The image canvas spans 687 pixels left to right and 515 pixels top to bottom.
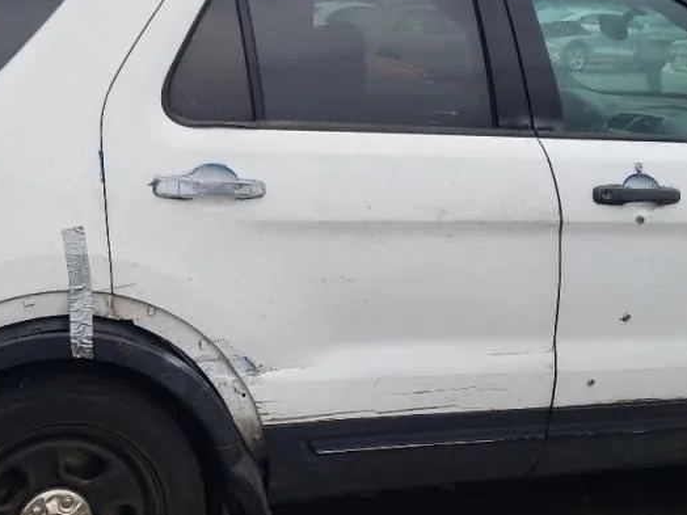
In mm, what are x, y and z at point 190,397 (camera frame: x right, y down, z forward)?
(-373, 342, 3236)

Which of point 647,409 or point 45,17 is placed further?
point 647,409

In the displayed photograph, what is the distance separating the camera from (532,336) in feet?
11.9

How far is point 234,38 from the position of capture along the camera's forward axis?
133 inches

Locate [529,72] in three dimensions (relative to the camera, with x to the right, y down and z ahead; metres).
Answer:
(0.51, -0.51, 3.68)

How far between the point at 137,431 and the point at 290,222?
2.10 feet

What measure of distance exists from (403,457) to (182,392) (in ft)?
2.23

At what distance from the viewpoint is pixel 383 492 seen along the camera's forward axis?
395 cm

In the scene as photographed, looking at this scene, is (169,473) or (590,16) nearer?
(169,473)

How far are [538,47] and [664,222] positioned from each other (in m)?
0.60

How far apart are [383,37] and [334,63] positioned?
0.57ft

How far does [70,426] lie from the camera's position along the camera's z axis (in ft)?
10.5

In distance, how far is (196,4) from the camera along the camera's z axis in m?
3.34

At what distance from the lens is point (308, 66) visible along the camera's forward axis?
3.46 metres

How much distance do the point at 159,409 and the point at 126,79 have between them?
817 mm

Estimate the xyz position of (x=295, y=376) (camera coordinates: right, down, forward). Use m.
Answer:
(-0.12, 0.30, 3.39)

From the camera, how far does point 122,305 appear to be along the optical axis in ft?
10.5

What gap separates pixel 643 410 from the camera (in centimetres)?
382

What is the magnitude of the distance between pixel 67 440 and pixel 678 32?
7.10ft

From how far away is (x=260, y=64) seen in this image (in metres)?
3.40
